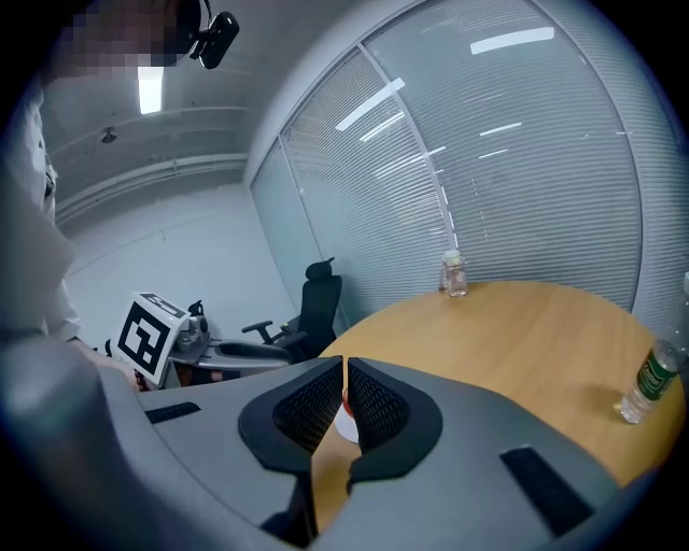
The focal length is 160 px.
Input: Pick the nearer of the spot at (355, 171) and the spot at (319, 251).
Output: spot at (355, 171)
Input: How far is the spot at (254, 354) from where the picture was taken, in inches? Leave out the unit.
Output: 7.8
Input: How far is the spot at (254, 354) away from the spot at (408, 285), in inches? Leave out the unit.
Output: 37.0
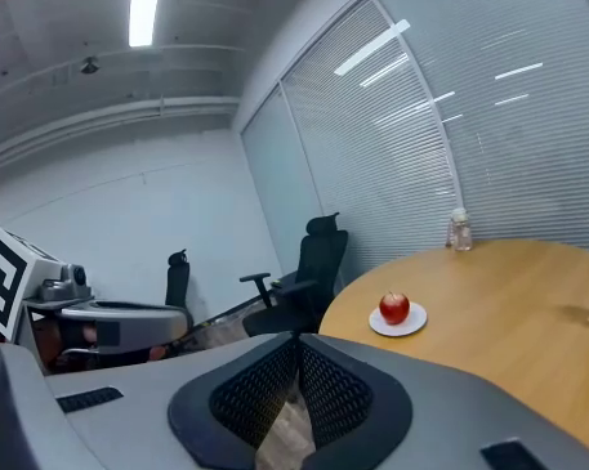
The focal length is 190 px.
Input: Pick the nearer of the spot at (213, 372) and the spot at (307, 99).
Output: spot at (213, 372)
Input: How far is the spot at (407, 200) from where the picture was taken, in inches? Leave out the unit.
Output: 41.4
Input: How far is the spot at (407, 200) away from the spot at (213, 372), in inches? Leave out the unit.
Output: 48.9
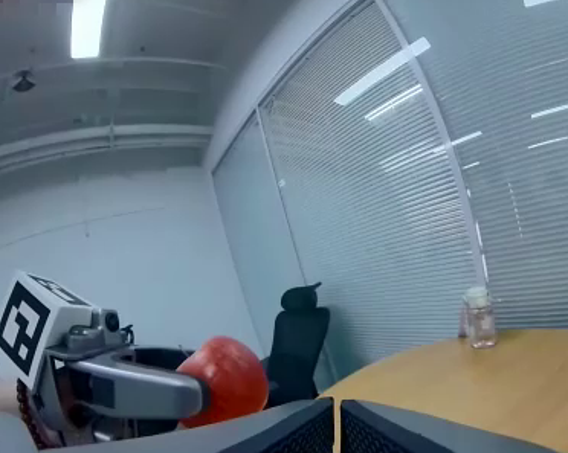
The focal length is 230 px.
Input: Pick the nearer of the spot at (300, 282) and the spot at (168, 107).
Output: spot at (300, 282)
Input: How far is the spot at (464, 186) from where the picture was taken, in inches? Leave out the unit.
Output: 27.0
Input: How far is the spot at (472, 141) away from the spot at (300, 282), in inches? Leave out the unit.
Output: 47.8
